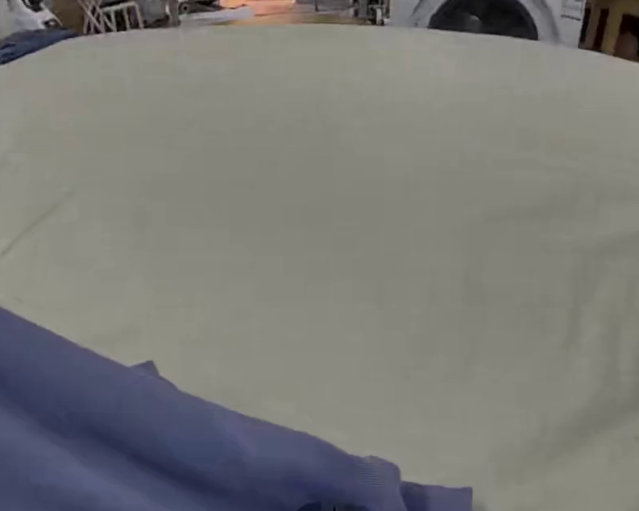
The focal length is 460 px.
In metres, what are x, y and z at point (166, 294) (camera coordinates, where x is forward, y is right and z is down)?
(0.196, -0.068, 0.016)

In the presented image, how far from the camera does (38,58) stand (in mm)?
810

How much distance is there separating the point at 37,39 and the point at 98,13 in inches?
149.24

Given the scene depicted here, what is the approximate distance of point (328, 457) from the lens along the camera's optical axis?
15.3 cm

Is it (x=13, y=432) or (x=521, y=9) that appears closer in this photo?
(x=13, y=432)

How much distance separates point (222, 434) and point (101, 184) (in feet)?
0.661

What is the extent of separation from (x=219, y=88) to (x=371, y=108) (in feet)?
0.555

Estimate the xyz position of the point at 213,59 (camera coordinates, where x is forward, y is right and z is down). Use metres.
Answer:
(0.587, -0.145, -0.271)

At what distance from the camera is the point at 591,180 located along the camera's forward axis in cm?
28.6

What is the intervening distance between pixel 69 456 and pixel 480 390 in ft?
0.560

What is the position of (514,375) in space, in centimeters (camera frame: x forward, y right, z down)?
(15.5, 7.2, 4.3)

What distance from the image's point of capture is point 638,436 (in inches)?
5.10

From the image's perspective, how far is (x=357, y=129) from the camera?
344 mm

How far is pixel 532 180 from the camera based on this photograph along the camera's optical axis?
279 millimetres

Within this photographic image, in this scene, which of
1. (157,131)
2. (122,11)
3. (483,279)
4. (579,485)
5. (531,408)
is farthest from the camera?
(122,11)

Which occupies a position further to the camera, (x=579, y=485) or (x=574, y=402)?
(x=574, y=402)

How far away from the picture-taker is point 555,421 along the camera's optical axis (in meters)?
0.138

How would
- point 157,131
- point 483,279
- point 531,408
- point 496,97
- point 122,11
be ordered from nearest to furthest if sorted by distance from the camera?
point 531,408, point 483,279, point 157,131, point 496,97, point 122,11

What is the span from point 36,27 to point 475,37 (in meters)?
3.666

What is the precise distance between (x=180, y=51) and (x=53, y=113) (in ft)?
0.910

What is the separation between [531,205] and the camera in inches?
9.96

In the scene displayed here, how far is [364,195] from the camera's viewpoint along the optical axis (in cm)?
26.1
